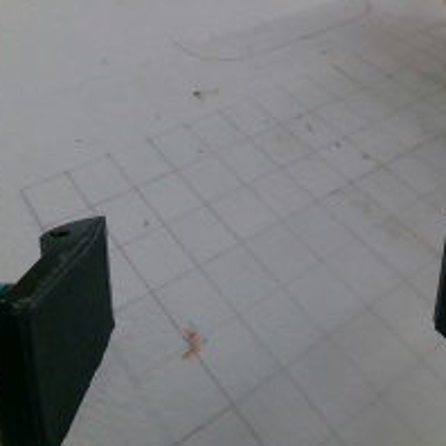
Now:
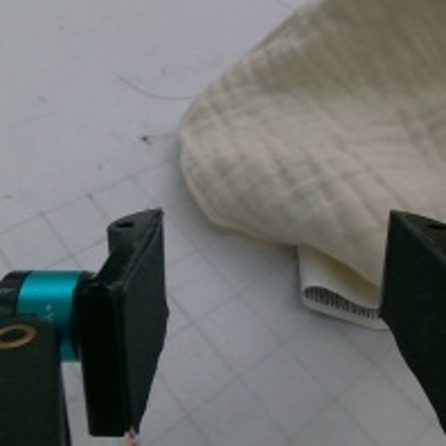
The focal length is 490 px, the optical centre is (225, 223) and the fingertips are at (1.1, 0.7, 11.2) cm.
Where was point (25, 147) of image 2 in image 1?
[92, 101]
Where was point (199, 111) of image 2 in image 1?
[245, 70]
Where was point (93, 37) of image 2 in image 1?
[148, 8]
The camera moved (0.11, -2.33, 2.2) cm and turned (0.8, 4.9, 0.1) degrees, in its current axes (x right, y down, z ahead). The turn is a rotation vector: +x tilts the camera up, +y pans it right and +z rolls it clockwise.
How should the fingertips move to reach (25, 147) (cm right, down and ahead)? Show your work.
Match in image 1: (92, 101)
Lens distortion: small
Corrected for the turn = (92, 101) rotated by (-0.8, -4.9, -0.1) degrees = (46, 105)
Shift in y = 105 - 147 = -42 px
Pixels from centre = 105 - 223 = -118 px
Depth = (focal length * move down - pixels from centre * move ahead) / shift = (490 * (-2.33) - (-118) * 2.2) / (-42) = (-1141.7 - (-259.6)) / (-42) = -882.1 / (-42) = 21.0 cm
Right of the camera = (x - centre x) * depth / focal length = (25 - 225) * 21.0 / 490 = -8.6 cm
Down from the camera = (y - centre y) * depth / focal length = (147 - 223) * 21.0 / 490 = -3.3 cm
From the fingertips = (right, down, depth) - fingertips = (-8.6, -3.3, 21.0) - (1.1, 0.7, 11.2) = (-9.7, -4.0, 9.8) cm
Would the fingertips close on that exact spot? no
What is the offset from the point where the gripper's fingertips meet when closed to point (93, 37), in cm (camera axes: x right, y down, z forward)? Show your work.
Match in image 1: (148, 8)
Lens distortion: small
Corrected for the turn = (148, 8) rotated by (-0.8, -4.9, -0.1) degrees = (105, 13)
Shift in y = 13 - 37 = -24 px
Pixels from centre = 13 - 223 = -210 px
Depth = (focal length * move down - pixels from centre * move ahead) / shift = (490 * (-2.33) - (-210) * 2.2) / (-24) = (-1141.7 - (-462)) / (-24) = -679.7 / (-24) = 28.3 cm
Right of the camera = (x - centre x) * depth / focal length = (93 - 225) * 28.3 / 490 = -7.6 cm
Down from the camera = (y - centre y) * depth / focal length = (37 - 223) * 28.3 / 490 = -10.7 cm
From the fingertips = (right, down, depth) - fingertips = (-7.6, -10.7, 28.3) - (1.1, 0.7, 11.2) = (-8.7, -11.4, 17.1) cm
Would the fingertips close on that exact spot? no
